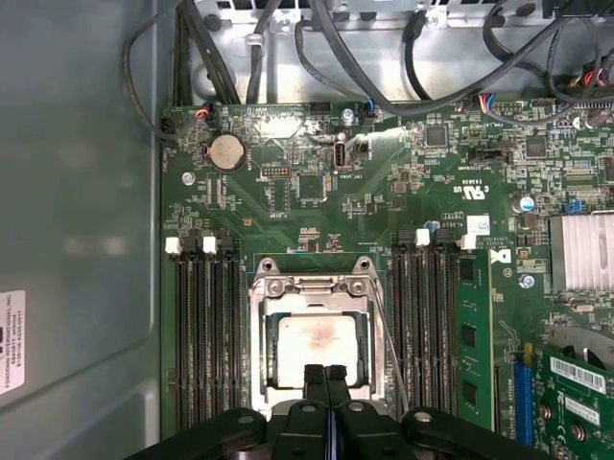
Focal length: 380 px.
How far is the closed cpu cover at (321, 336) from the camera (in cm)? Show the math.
Actual size ≈ 7.9 cm
Edges: (251, 337), (391, 336)
Size in the image = √((391 - 251)² + (337 - 336)²) = 140 px
Depth = focal length · actual size / size in the image = 380 · 7.9 / 140 = 21.4 cm
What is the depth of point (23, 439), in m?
0.12
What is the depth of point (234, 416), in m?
0.11
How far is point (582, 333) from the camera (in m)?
0.17
